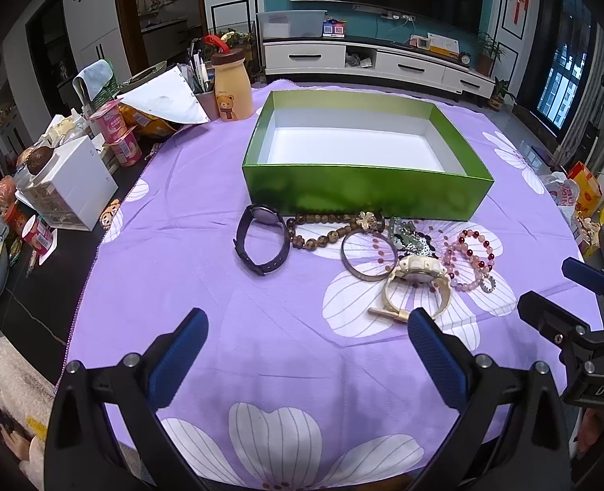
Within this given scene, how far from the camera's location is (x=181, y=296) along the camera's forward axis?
0.22m

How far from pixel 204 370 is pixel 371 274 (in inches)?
7.17

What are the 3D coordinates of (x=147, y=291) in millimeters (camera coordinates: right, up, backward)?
(-169, -51, -222)

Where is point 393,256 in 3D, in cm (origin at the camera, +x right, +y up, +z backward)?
(9.6, -1.2, -24.2)

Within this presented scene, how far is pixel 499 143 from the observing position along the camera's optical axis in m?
0.40

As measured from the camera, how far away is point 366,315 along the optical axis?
20.9 cm

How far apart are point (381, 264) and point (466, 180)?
5.19 inches

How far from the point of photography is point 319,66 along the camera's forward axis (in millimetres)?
1467

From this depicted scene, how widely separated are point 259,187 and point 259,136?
0.270ft

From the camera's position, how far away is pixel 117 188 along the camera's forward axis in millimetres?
327

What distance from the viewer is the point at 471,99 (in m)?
1.59

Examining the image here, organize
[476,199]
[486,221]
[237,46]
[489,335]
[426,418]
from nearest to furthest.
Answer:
[426,418], [489,335], [476,199], [486,221], [237,46]

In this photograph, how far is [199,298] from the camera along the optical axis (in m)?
0.22

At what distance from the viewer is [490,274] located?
222 millimetres

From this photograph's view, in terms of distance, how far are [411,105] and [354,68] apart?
1.61 m

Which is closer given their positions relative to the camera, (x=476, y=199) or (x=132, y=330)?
(x=132, y=330)

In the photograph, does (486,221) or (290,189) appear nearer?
(290,189)

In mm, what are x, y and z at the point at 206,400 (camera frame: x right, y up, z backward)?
(-83, -134, -166)

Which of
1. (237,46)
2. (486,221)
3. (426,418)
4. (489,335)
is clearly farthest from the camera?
(237,46)

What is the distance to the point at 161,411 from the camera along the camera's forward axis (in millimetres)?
155

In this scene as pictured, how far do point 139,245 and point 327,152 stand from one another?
29.1 centimetres

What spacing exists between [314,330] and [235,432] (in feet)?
0.38

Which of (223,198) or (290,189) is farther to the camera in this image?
(223,198)
